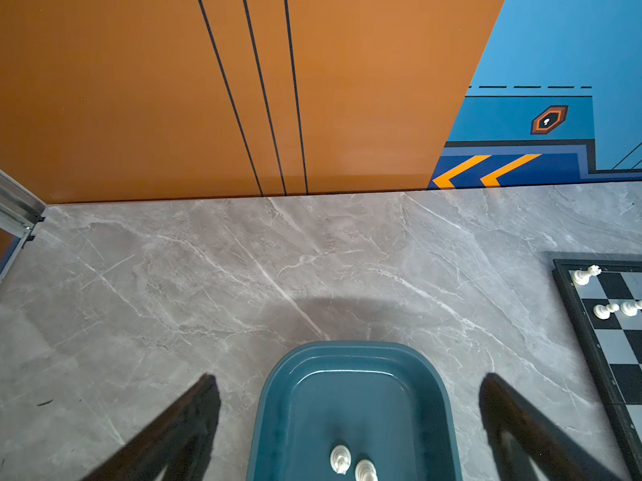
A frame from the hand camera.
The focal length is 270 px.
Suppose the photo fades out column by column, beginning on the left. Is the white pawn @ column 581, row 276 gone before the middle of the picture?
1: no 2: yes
1
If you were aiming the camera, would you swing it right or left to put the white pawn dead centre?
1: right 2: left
1
